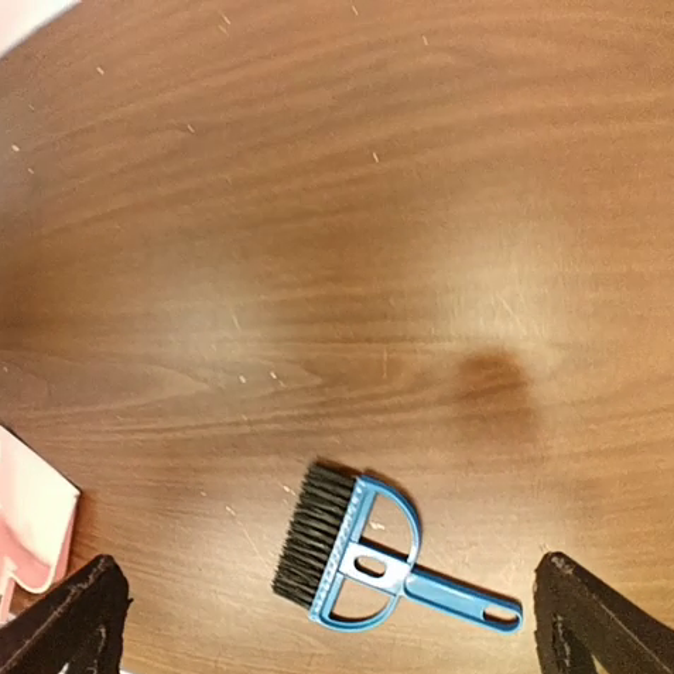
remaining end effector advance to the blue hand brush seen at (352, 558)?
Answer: The gripper's remaining advance to be level with the blue hand brush seen at (352, 558) is 13.3 centimetres.
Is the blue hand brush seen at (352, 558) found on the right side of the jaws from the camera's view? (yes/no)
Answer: Yes
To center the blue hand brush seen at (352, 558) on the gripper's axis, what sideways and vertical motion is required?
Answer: The in-plane displacement from the gripper axis to the blue hand brush seen at (352, 558) amounts to 1.6 centimetres to the right and 14.8 centimetres down.
